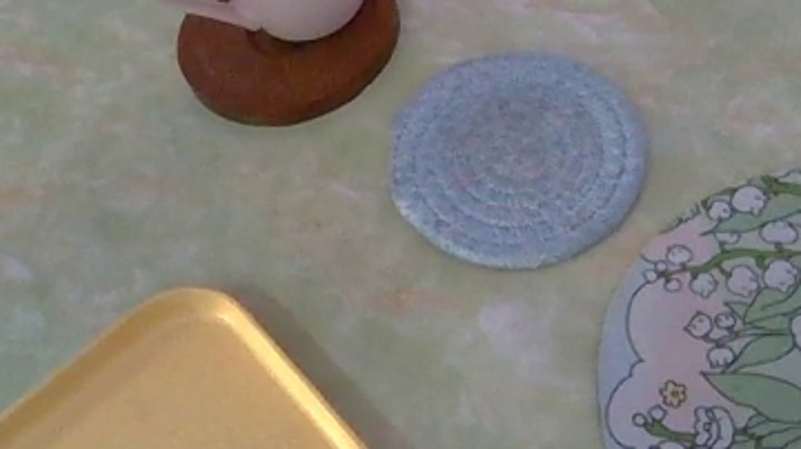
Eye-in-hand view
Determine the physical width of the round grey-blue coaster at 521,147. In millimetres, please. roughly 104 millimetres
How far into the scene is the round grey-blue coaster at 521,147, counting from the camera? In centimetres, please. roughly 35.9 centimetres
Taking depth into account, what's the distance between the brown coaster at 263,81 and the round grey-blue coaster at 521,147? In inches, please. roughly 4.9 inches
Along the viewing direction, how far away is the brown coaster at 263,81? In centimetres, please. roughly 39.7 centimetres
